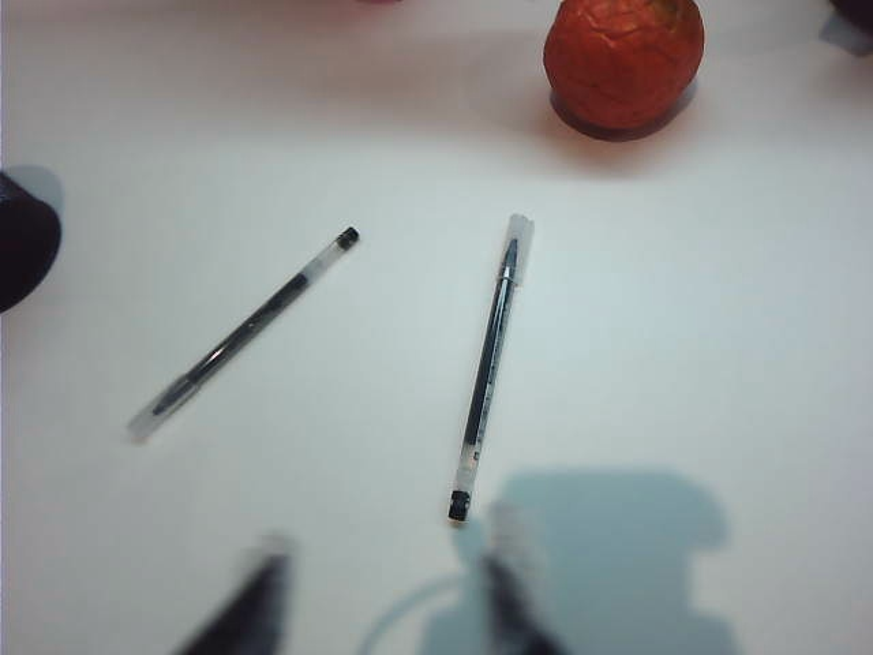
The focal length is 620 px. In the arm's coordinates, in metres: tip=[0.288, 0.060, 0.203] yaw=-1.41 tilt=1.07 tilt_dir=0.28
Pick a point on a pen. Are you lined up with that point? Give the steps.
Pen: pixel (173, 396)
Going straight down, the gripper lands at: (514, 633)
Offset right in the picture ≈ -0.168 m
Offset up in the picture ≈ 0.104 m
Picture right, in the arm's axes = (cos(yaw), sin(yaw)) = (cos(-1.41), sin(-1.41)) = (0.160, -0.987)
Picture up, in the arm's axes = (-sin(yaw), cos(yaw)) = (0.987, 0.160)
Move = offset right × picture right + offset up × picture up = -0.168 × (0.160, -0.987) + 0.104 × (0.987, 0.160) = (0.076, 0.182) m
Target = tip + move = (0.288, 0.060) + (0.076, 0.182) = (0.364, 0.242) m
Length of the move = √(0.076² + 0.182²) = 0.197 m
Lined up (within 0.02 m)? 0.197 ≥ 0.02, so no
